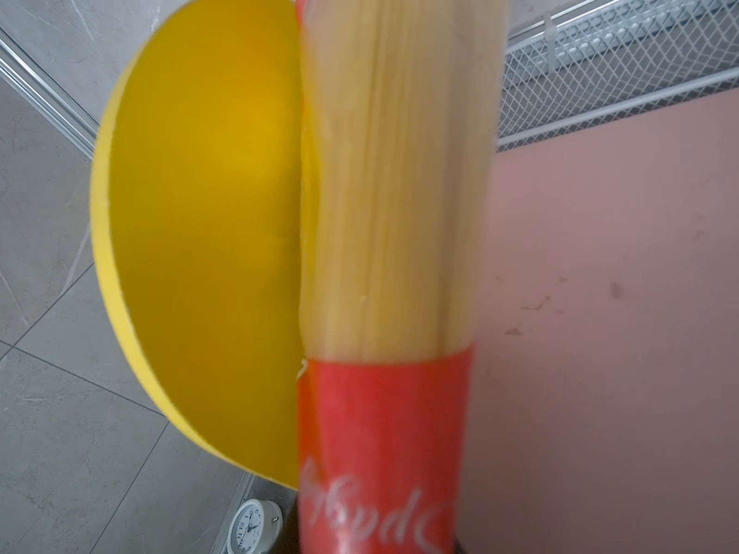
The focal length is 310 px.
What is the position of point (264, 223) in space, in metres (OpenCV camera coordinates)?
(-0.038, -0.018, 0.112)

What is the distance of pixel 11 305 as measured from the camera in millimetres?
418

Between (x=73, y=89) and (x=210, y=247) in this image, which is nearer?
(x=210, y=247)

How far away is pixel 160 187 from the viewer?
0.085 meters

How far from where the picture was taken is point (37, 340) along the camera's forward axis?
0.437m

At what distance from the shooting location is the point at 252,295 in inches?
4.18

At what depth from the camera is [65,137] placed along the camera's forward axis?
1.567 feet

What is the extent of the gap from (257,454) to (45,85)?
63.7 centimetres

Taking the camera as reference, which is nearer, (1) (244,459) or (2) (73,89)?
(1) (244,459)

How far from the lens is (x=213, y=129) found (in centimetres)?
9.9

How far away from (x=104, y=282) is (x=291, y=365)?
0.201 ft

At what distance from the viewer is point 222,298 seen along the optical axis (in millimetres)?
97

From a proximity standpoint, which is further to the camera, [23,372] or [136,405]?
[136,405]

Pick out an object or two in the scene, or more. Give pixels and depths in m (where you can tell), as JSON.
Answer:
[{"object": "yellow side panel", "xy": [209, 216], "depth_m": 0.096}, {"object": "red-ended spaghetti bag", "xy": [392, 240]}]

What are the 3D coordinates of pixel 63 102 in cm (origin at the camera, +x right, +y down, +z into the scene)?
(-46.0, -24.7, 46.1)

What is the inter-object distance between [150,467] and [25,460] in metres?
0.171

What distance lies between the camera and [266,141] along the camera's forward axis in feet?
0.379

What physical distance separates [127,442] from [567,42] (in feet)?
2.472
